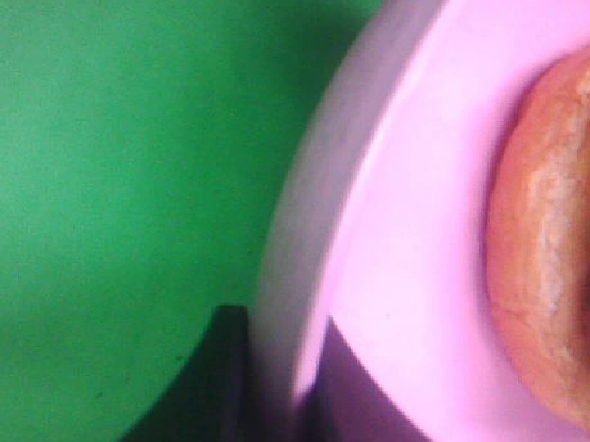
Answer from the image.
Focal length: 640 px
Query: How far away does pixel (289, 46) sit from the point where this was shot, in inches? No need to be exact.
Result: From where the picture was taken, pixel (289, 46) is about 9 inches away.
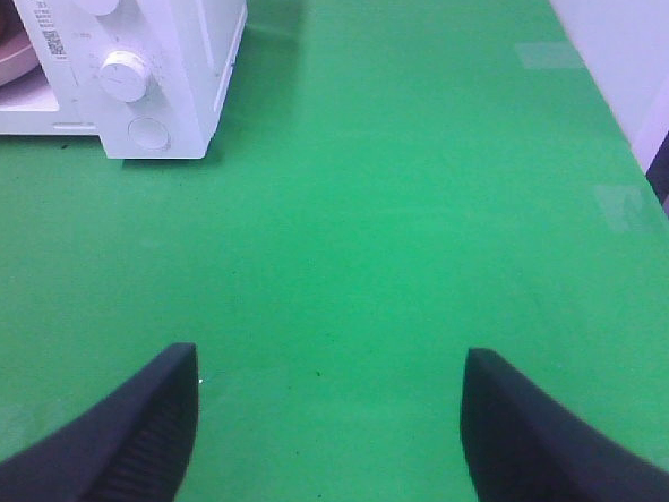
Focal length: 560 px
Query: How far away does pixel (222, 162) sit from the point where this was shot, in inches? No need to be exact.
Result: From where the picture was taken, pixel (222, 162) is about 21 inches away.
